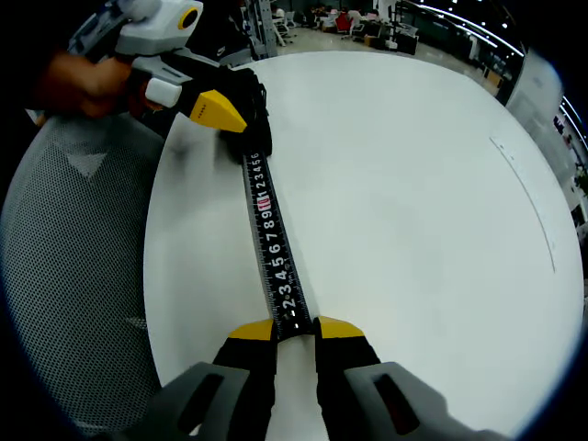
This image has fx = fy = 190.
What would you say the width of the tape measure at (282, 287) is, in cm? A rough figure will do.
Approximately 2 centimeters.
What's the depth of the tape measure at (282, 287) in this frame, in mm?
Its depth is about 124 millimeters.
